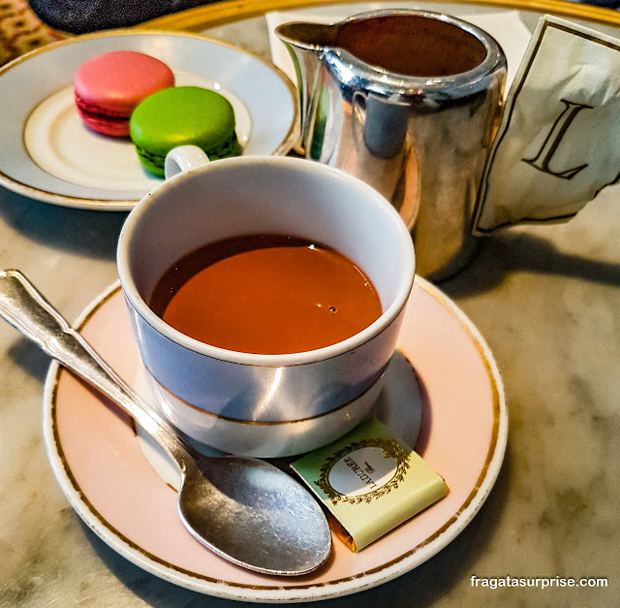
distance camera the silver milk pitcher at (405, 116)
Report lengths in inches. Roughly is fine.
Looks like 12 inches.
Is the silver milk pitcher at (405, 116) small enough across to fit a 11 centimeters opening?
yes
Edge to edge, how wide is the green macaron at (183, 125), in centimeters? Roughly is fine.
Somewhere near 4 centimeters.
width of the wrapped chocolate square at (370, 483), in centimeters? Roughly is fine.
The wrapped chocolate square at (370, 483): about 4 centimeters.
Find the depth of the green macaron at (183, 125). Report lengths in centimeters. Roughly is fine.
38 centimeters or so.
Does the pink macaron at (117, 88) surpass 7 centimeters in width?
no
